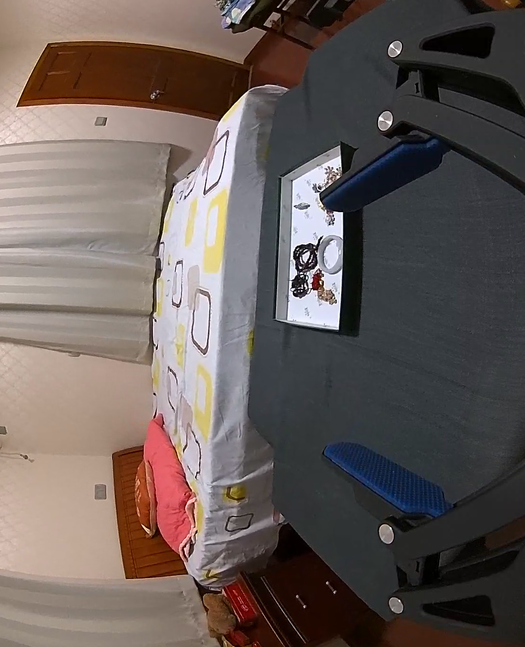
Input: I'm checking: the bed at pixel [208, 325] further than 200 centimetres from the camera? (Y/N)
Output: N
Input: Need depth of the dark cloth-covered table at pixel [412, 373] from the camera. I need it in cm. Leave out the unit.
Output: 35.3
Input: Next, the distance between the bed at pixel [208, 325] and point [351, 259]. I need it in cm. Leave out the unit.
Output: 58.8
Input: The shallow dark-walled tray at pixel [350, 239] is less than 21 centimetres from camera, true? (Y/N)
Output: N
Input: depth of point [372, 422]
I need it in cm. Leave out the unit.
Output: 41.0
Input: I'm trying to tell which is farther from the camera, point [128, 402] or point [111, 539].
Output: point [128, 402]
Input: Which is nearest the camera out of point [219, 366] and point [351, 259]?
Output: point [351, 259]
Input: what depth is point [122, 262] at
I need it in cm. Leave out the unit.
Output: 185.1
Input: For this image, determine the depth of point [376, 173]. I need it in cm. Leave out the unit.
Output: 8.1
